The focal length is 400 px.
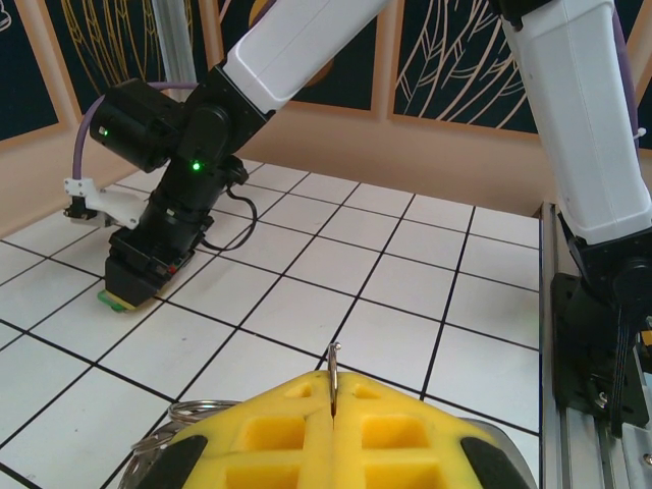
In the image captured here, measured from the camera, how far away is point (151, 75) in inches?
30.97

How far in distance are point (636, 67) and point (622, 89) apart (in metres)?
0.343

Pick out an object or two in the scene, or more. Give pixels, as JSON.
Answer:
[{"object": "keyring", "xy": [333, 359]}]

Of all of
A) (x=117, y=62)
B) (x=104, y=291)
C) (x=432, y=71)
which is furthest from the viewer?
(x=117, y=62)

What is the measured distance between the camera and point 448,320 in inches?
17.51

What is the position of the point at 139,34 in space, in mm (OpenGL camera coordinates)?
(-342, 393, -738)

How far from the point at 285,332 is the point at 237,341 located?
0.050 metres

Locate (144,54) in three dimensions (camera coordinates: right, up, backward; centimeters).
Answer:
(-34.2, 36.6, -76.0)

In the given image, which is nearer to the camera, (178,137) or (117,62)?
(178,137)

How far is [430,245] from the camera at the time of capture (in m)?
0.566

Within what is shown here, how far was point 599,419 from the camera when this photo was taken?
34.7 cm

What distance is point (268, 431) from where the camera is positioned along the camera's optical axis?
7.3 cm

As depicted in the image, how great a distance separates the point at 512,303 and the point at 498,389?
5.21 inches

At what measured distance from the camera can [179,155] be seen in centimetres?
35.0

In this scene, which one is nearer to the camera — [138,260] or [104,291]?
[138,260]

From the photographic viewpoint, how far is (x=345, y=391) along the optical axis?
8.0cm

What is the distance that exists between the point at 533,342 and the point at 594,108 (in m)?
0.242

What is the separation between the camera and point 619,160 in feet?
0.986
